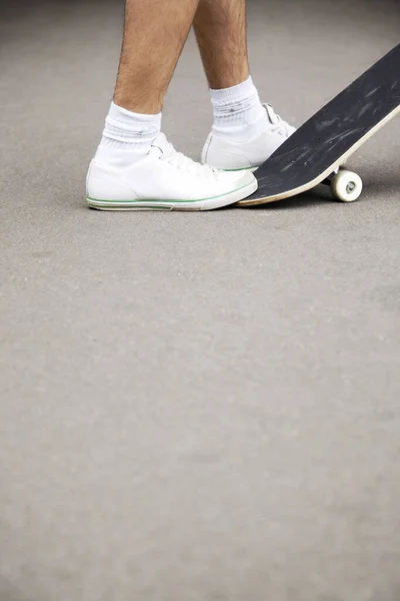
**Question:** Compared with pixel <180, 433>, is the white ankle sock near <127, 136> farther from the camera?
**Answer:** Yep.

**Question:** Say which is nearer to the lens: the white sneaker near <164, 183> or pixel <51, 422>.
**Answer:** Pixel <51, 422>.

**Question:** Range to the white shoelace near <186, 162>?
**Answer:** Roughly 2.37 meters.

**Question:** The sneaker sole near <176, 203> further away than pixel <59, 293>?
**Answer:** Yep.

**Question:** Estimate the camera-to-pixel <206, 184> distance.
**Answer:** Roughly 2.35 meters.

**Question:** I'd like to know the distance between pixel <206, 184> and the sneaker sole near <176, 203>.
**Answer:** Roughly 0.06 meters.

